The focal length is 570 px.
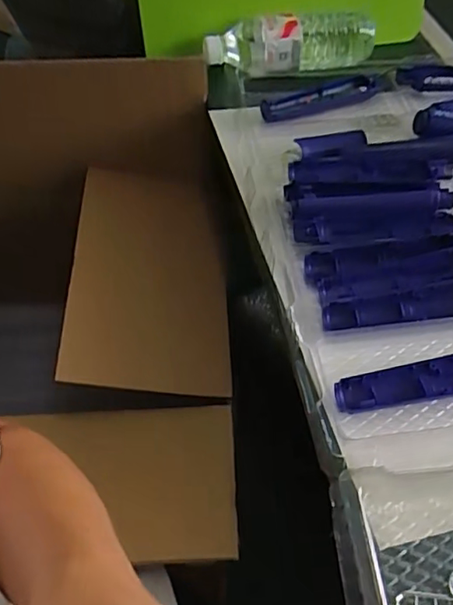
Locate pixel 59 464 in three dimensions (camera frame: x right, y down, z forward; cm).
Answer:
(-10.2, 10.0, 35.2)

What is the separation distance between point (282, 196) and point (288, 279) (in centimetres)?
11.8

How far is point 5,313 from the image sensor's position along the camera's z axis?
3.268 ft

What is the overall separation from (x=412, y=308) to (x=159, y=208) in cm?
46.8

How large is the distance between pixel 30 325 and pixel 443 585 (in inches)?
31.83

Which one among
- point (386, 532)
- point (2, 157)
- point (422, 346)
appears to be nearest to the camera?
point (386, 532)

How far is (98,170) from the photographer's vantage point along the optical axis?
0.822 m

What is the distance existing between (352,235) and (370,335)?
0.469 ft

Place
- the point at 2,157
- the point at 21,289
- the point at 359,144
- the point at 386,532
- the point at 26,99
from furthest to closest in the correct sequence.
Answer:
the point at 21,289 > the point at 2,157 > the point at 26,99 > the point at 359,144 > the point at 386,532

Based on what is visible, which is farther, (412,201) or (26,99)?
(26,99)

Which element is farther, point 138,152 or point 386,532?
point 138,152

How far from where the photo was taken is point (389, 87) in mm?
780

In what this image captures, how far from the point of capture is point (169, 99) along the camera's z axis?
74.0cm

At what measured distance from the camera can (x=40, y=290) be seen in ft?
3.207

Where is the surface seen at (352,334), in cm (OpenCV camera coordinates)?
(11.1, 2.8, 49.4)

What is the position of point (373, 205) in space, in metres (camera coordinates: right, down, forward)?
(0.148, -0.096, 0.579)

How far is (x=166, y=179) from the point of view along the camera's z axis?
836mm

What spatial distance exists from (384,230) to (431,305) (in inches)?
4.31

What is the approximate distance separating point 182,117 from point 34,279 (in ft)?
1.266

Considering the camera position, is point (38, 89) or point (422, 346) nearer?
point (422, 346)

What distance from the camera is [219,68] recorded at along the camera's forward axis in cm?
81.5

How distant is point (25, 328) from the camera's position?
0.997 meters

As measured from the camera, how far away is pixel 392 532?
0.387 m
